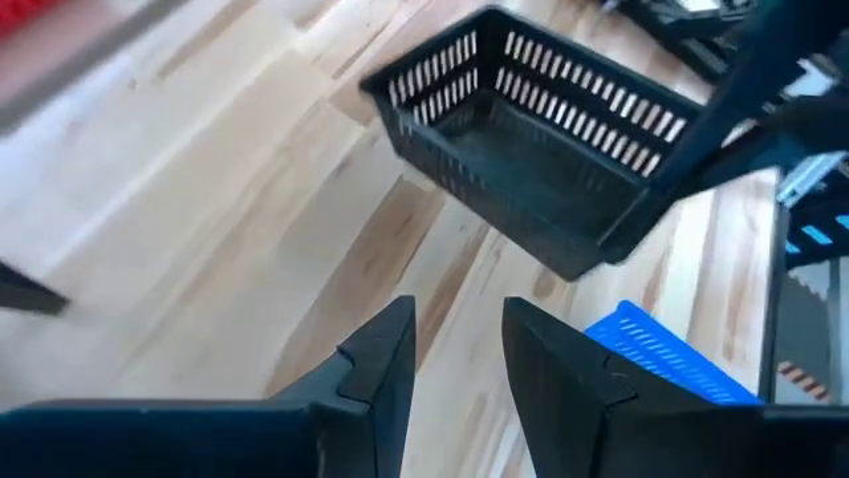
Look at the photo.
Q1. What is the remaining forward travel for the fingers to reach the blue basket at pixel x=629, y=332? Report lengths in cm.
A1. 20.2 centimetres.

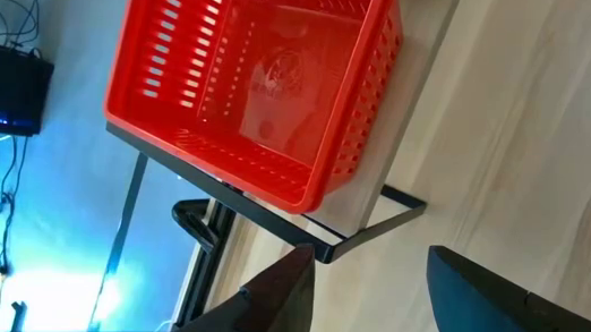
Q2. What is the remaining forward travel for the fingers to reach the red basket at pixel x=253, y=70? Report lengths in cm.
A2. 15.6 centimetres.

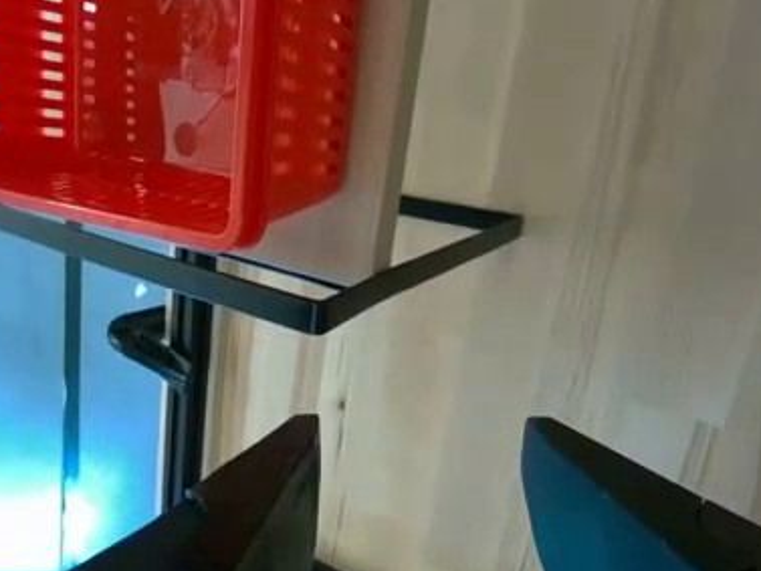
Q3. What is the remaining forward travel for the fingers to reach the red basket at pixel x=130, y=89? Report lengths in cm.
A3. 16.8 centimetres.

